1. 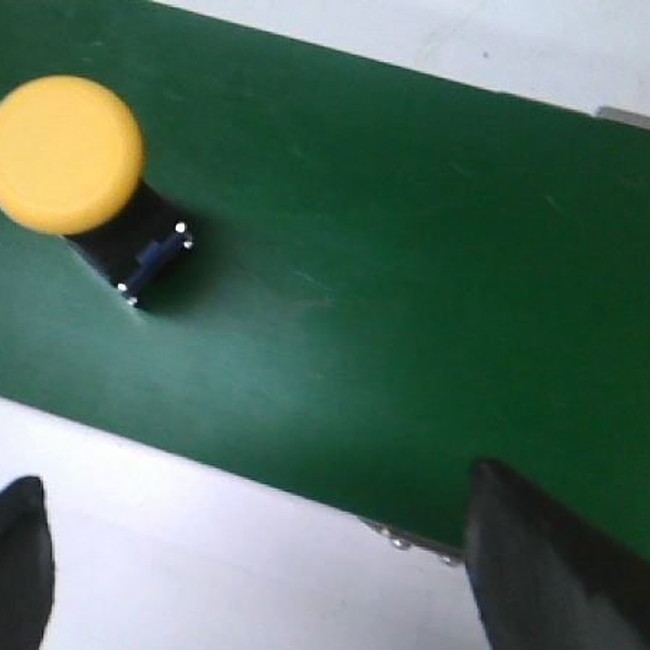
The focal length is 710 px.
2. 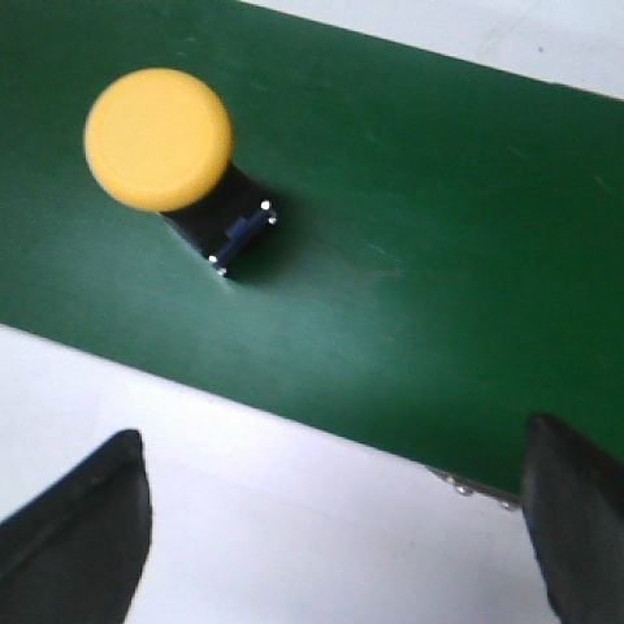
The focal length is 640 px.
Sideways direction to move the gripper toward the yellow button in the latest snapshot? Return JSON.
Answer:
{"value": "left"}
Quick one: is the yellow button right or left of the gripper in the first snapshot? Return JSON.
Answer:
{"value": "left"}
